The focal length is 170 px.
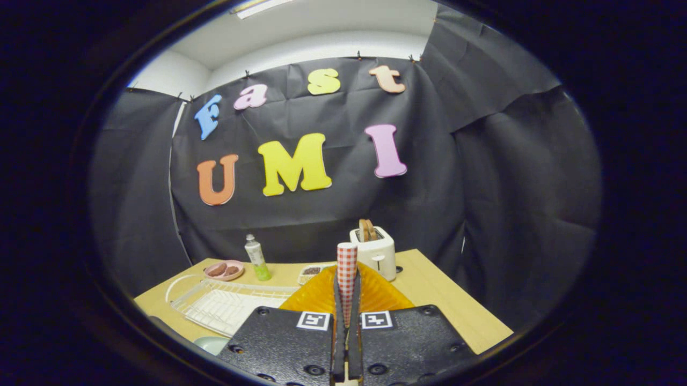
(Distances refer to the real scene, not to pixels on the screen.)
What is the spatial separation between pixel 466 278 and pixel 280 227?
3.623ft

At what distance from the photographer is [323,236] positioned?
32.45 inches

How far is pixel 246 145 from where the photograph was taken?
793mm

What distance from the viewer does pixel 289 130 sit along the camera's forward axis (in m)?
0.800

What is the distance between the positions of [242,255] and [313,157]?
0.758 metres

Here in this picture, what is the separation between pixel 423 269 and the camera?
1.650ft

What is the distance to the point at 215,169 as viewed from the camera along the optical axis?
0.789 meters

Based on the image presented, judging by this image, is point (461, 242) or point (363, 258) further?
point (461, 242)

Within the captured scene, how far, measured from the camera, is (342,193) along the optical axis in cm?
82.4

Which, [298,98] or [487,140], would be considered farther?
[298,98]

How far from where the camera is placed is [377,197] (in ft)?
2.712

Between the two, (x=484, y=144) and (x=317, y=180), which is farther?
(x=317, y=180)

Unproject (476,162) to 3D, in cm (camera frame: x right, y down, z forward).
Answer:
(59.9, -18.6, 62.6)

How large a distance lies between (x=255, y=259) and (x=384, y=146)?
814mm

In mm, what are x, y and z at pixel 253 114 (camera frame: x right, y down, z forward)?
(-555, -550, 778)

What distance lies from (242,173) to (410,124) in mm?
946

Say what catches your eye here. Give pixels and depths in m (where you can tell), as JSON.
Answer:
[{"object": "pink divided dish", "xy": [224, 270], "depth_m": 0.594}, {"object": "light wooden table", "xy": [456, 310]}, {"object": "plate", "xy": [212, 343]}, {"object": "spoon", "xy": [346, 270]}]

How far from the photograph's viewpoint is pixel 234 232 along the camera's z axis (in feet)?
2.658
